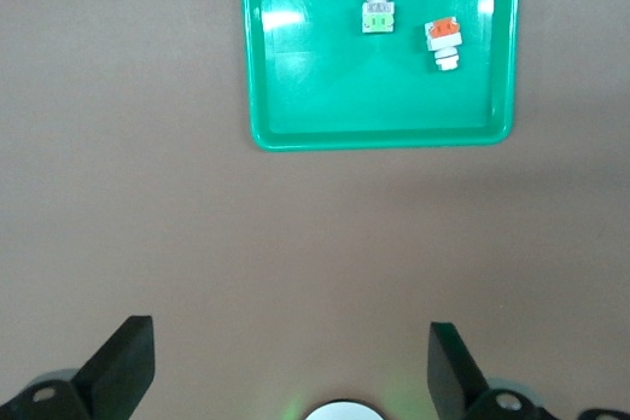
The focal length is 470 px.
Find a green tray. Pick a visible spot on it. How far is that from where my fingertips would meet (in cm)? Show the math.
Where the fingertips would meet: pixel (291, 348), depth ≈ 16.4 cm
Green tray: pixel (332, 85), depth ≈ 61.8 cm
Forward = object depth - fingertip depth = 61.8 - 16.4 = 45.4 cm
Right of the fingertips ≈ 2.5 cm
Down from the fingertips ≈ -17.7 cm
Total distance = √(forward² + right² + down²) = √(45.4² + 2.5² + (-17.7)²) = 48.8 cm
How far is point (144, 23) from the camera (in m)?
0.603
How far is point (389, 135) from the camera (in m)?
0.620
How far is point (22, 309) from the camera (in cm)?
70.3
